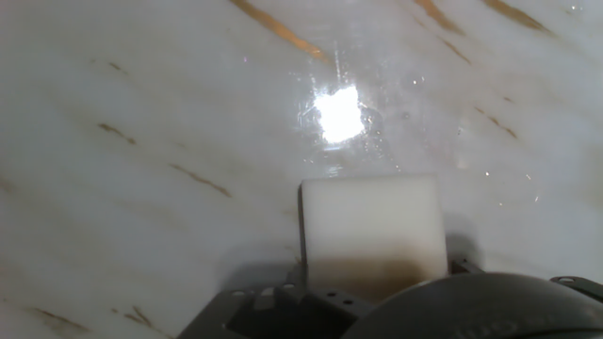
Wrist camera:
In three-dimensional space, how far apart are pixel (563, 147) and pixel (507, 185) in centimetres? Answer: 3.8
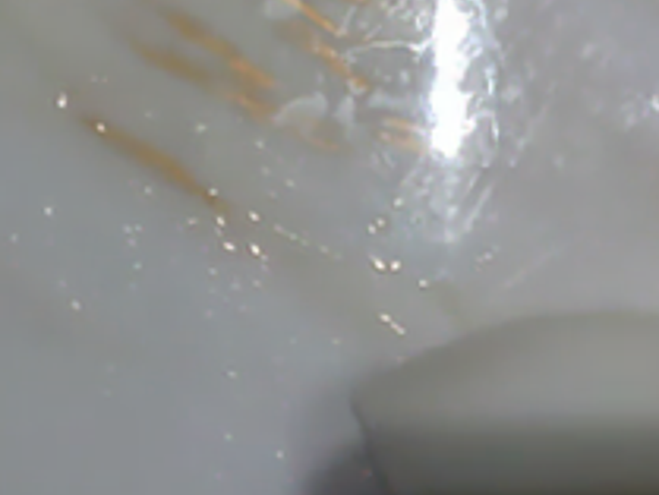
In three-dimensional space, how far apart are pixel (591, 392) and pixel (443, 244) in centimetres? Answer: 3.7
